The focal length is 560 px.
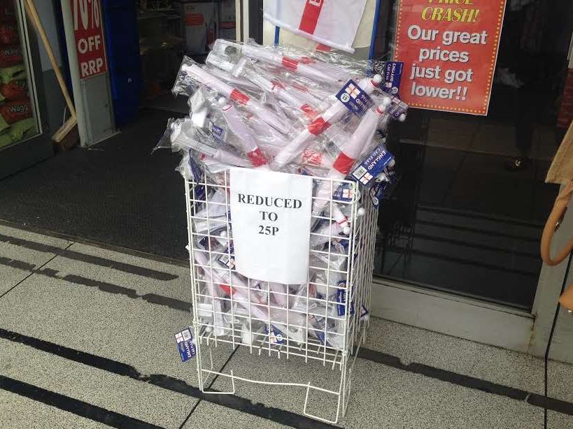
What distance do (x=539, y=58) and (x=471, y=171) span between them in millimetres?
594

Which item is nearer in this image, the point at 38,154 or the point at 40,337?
the point at 40,337

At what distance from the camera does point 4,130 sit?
4686 millimetres

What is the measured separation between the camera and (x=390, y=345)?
2.77 metres

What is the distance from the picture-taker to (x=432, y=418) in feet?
7.61

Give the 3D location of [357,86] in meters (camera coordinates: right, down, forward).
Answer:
(0.23, -0.42, 1.84)

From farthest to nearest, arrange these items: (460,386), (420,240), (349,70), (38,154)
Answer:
1. (38,154)
2. (420,240)
3. (460,386)
4. (349,70)

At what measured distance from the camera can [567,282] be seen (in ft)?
8.34

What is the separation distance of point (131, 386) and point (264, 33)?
176 centimetres

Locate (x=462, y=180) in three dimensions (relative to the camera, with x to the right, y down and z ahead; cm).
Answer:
(86, -16, 272)

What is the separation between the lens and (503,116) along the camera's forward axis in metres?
2.48

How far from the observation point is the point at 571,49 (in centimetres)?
227

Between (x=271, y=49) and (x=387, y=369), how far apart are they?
1.52 m

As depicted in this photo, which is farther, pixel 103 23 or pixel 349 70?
pixel 103 23

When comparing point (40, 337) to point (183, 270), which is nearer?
point (40, 337)

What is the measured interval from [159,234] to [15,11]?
2311 millimetres

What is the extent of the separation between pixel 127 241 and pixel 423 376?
2108mm

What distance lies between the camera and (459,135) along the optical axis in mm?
2620

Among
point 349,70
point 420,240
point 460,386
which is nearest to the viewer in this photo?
point 349,70

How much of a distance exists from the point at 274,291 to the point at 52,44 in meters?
4.14

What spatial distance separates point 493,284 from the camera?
9.36ft

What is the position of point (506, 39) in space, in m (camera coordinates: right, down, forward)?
(0.93, -0.74, 2.36)

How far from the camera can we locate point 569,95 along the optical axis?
7.65ft
